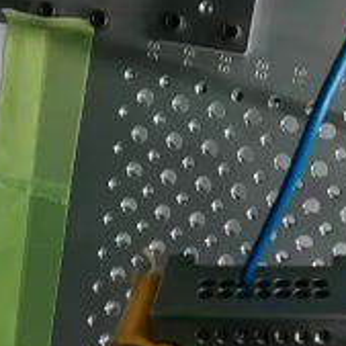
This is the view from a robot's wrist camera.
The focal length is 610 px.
Is the surface at (340, 176) more than 200 mm from where the picture was taken? -> yep
Depth difference? the surface at (29, 197) vs. the surface at (314, 9). [mm] A rough figure will do. -> 54
Taking depth into account, what's the distance between the surface at (314, 9) and the surface at (140, 219) (mm)? A rough figure will do. -> 146
how far is the surface at (340, 176) from the surface at (152, 68) in real life
[mm] A rough figure will do. -> 116
Now find how far the surface at (29, 197) is from the surface at (238, 262). [mm] A rough figure will do. -> 125
